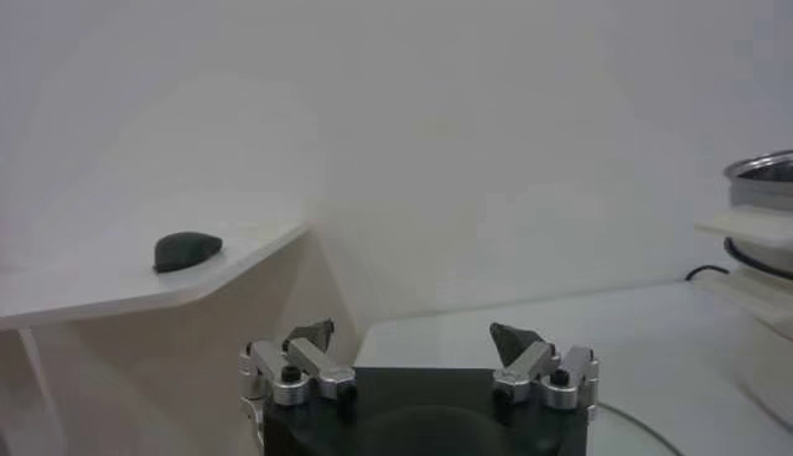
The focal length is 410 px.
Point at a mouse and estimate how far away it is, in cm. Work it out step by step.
Position in the image: (186, 249)
Endpoints: (155, 256), (222, 242)
Span in pixels = √((222 - 155)² + (256 - 242)²) = 68 px
Real span ≈ 8.8 cm
Distance = focal length × real span / span in pixels = 410 × 8.8 / 68 = 53.1 cm
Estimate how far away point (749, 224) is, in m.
0.315
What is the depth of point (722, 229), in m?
0.332
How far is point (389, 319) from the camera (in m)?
0.746
